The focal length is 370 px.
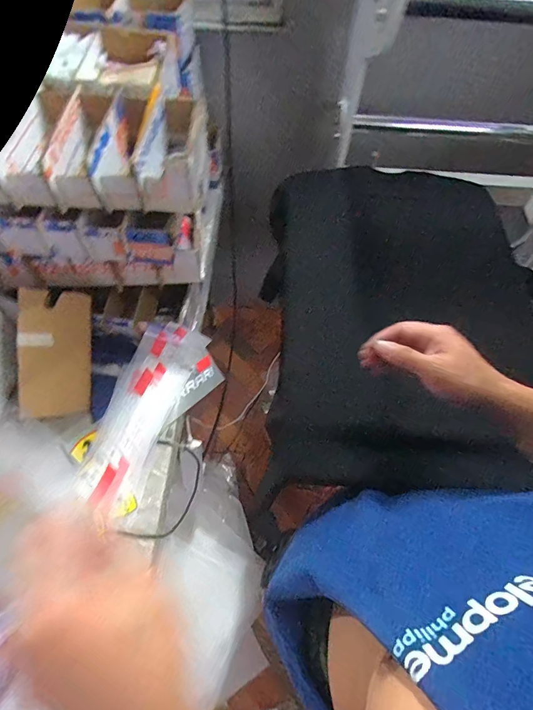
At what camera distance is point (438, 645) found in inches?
7.23

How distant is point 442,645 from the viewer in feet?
0.599

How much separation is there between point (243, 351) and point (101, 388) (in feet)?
3.179

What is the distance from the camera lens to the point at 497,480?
45.8cm

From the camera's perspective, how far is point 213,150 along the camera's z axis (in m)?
0.828

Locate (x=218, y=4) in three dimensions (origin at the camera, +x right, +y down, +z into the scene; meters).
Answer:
(-0.094, -0.680, 0.708)

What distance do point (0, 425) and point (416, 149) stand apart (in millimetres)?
963

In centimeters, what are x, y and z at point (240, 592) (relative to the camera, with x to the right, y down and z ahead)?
(-5.3, 48.2, 74.1)

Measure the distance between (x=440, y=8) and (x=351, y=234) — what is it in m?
0.420

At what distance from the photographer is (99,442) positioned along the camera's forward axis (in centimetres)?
59.5

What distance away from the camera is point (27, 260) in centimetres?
59.0

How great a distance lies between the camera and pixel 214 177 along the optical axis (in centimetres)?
87.9

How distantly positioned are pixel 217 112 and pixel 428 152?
0.501 metres

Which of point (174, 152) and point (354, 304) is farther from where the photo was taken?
point (354, 304)

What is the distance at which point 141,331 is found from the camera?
661mm

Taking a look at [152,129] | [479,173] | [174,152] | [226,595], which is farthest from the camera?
[479,173]

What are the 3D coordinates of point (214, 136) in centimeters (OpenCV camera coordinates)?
(-13.2, -55.2, 92.3)

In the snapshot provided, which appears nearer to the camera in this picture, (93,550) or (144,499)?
(93,550)

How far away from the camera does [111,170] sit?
53.8 cm

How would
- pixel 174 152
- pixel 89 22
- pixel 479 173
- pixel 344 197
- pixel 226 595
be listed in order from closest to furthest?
pixel 174 152 → pixel 89 22 → pixel 226 595 → pixel 344 197 → pixel 479 173

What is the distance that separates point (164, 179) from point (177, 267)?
177mm

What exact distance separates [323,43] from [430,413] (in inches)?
31.00

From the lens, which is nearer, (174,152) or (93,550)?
(93,550)
